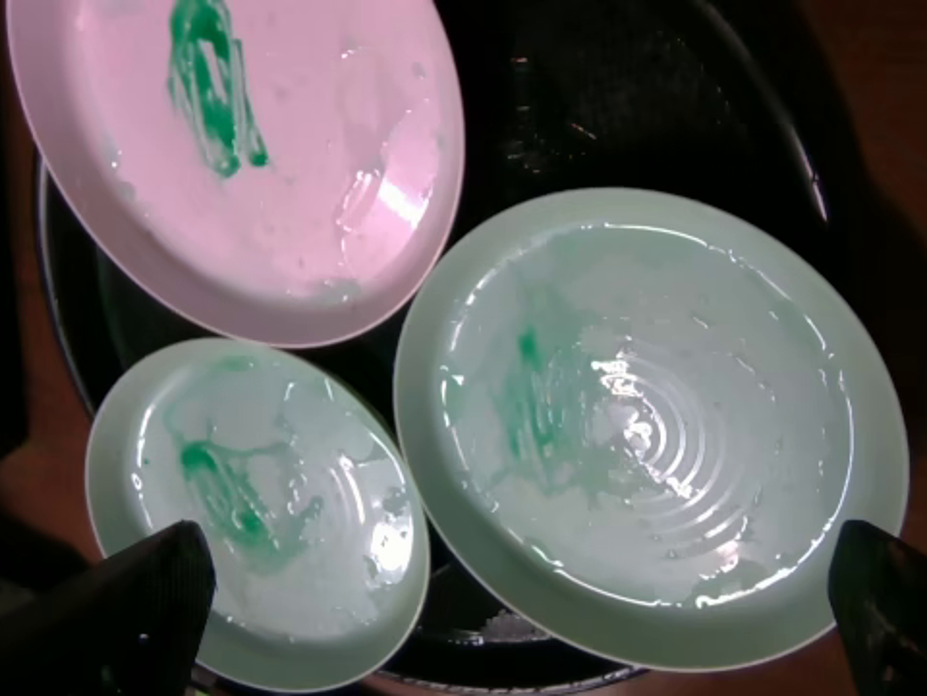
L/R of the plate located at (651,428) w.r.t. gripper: right
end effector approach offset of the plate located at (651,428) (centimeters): 13.3
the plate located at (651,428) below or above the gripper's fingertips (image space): above
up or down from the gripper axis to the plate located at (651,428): down
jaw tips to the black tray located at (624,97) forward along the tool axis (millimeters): 159
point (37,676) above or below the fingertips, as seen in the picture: below
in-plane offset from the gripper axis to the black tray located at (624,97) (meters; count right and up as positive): 0.038, 0.059
